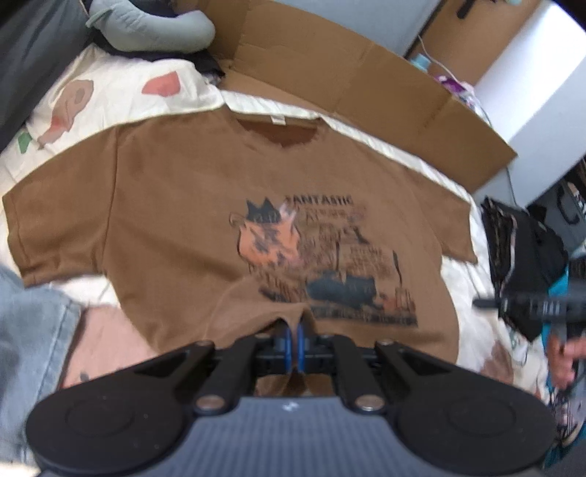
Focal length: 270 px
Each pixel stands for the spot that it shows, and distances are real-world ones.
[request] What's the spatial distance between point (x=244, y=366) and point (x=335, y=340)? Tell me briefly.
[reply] Between point (x=244, y=366) and point (x=335, y=340), the distance is 3.5 cm.
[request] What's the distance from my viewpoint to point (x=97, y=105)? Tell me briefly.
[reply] The distance from the camera to point (x=97, y=105) is 29.7 cm.
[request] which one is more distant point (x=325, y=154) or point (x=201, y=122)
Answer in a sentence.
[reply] Depth comparison of point (x=325, y=154) and point (x=201, y=122): the farther is point (x=325, y=154).
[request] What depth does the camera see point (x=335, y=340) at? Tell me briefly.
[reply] Point (x=335, y=340) is at a depth of 9.6 cm.
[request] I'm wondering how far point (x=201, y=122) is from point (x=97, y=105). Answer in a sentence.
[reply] A straight line from point (x=97, y=105) to point (x=201, y=122) would be 19.0 cm long.
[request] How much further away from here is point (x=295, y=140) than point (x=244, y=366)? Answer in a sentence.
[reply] The depth gap between point (x=244, y=366) and the farther point (x=295, y=140) is 36.5 cm.
